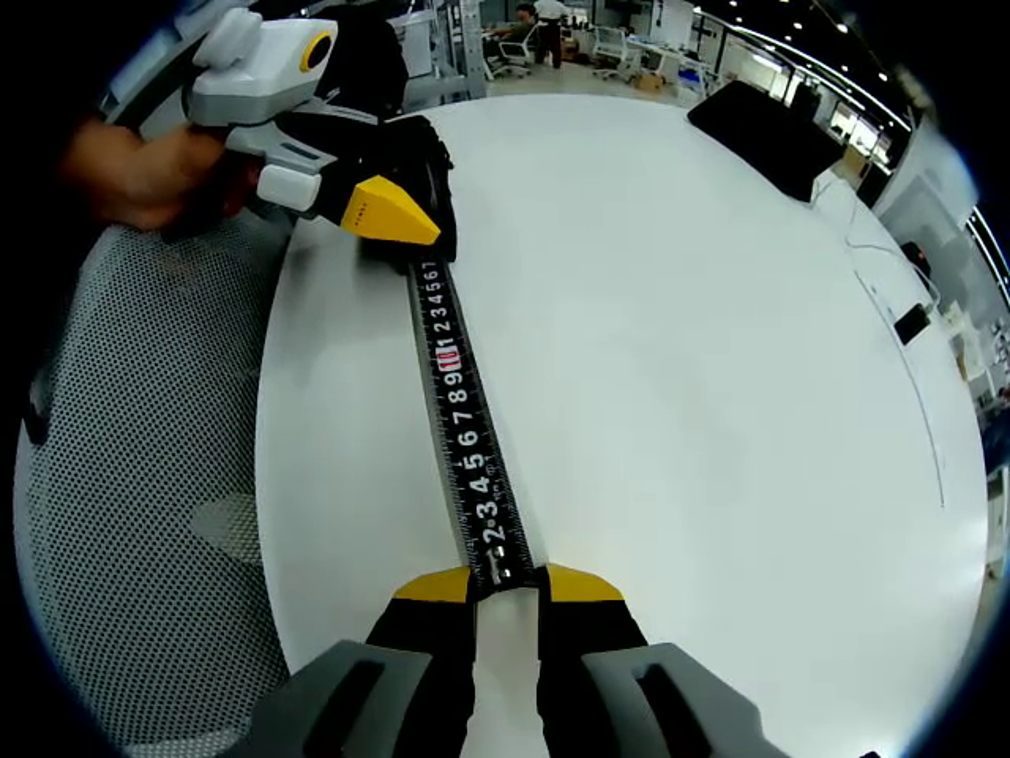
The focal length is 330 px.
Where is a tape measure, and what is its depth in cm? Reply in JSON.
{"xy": [475, 477], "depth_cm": 12.1}
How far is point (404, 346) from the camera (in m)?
0.170
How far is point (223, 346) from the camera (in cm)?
17.0
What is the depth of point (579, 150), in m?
0.255
